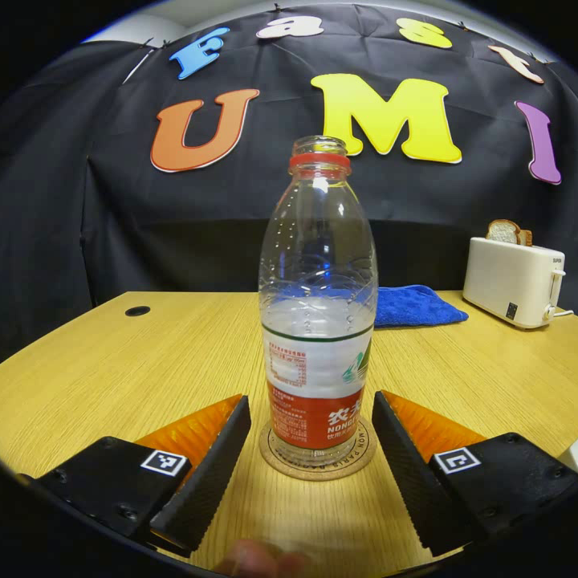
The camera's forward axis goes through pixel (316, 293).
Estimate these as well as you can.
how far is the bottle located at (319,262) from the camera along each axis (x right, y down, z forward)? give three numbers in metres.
(0.001, -0.014, 0.095)
